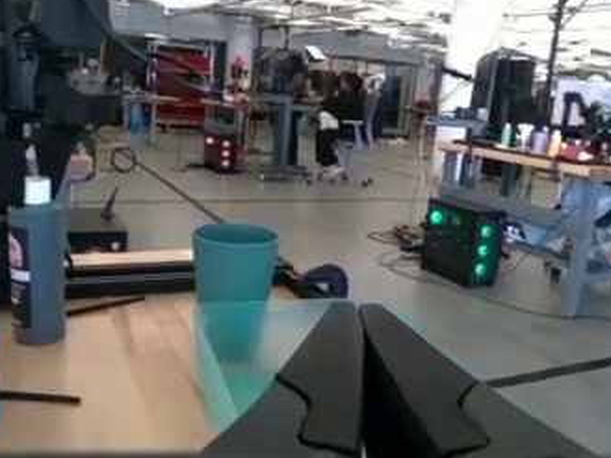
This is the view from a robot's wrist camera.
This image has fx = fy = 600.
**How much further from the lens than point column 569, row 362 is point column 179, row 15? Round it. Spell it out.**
two hundred eighty-seven centimetres

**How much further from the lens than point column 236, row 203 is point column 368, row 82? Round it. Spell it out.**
one hundred two centimetres

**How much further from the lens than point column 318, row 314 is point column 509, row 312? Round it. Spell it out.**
two hundred seventy-four centimetres

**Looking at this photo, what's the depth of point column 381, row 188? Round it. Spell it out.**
five hundred ninety-five centimetres

